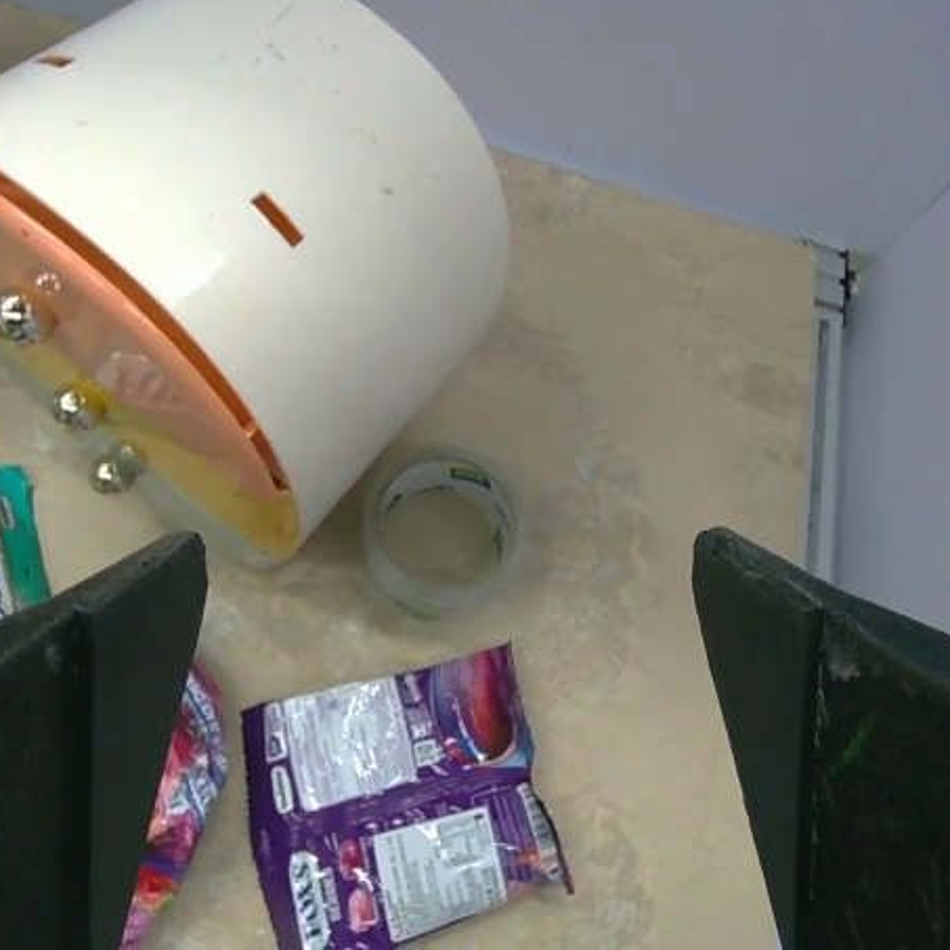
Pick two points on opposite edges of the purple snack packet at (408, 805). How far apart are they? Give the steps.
Actual size ≈ 14.6 cm
Edges: (253, 844), (530, 775)
Size in pixels = √((530 − 253)² + (844 − 775)²) = 285 px
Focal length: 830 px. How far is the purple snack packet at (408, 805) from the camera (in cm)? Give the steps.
Distance from the camera = focal length × actual size / size in pixels = 830 × 14.6 / 285 = 42.5 cm
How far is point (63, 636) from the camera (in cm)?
9.6
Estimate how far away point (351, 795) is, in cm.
42.1
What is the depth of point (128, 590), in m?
0.115
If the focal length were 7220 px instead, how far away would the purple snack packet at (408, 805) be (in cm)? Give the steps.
Distance from the camera = focal length × actual size / size in pixels = 7220 × 14.6 / 285 = 369.9 cm
